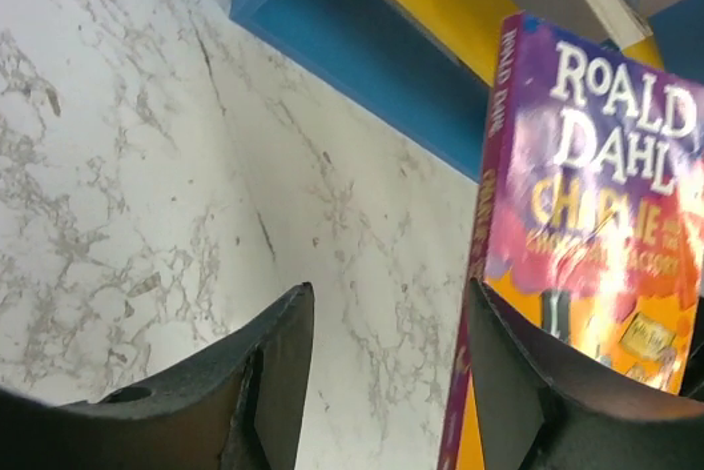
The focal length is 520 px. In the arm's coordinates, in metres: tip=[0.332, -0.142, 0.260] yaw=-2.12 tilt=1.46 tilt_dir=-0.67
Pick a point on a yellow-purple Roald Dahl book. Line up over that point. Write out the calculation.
Yellow-purple Roald Dahl book: at (604, 141)
Going straight down, the gripper lands at: (75, 417)
Gap right in the picture ≈ 0.096 m
Gap up in the picture ≈ 0.090 m
Picture right, in the arm's axes = (cos(yaw), sin(yaw)) = (cos(-2.12), sin(-2.12)) = (-0.522, -0.853)
Picture up, in the arm's axes = (-sin(yaw), cos(yaw)) = (0.853, -0.522)
Move = gap right × picture right + gap up × picture up = 0.096 × (-0.522, -0.853) + 0.090 × (0.853, -0.522) = (0.027, -0.129) m
Target = tip + move = (0.332, -0.142) + (0.027, -0.129) = (0.359, -0.271) m
Length of the move = √(0.027² + (-0.129)²) = 0.132 m
Lined up before moving (within 0.02 m)? 0.132 ≥ 0.02, so no
